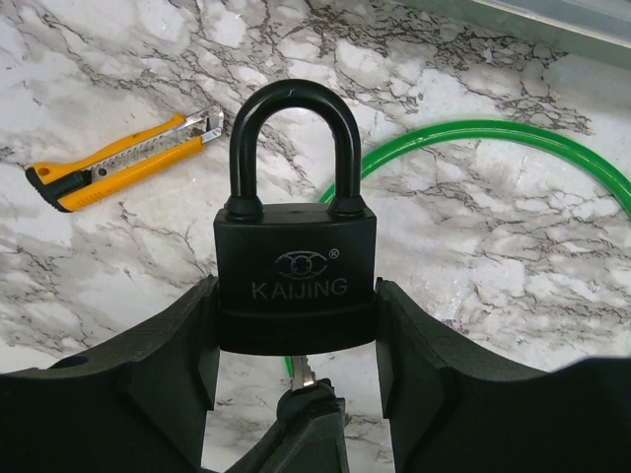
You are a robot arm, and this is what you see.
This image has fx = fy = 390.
Estimate how far from the lens pixel (259, 457) is. (in cm) Leave out the unit.
=> 17
At what distance from the camera does pixel (187, 38) appear? (in cm) Leave out the unit.
=> 25
Estimate how far from the lens pixel (317, 28) is. (in cm) Leave out the unit.
=> 25
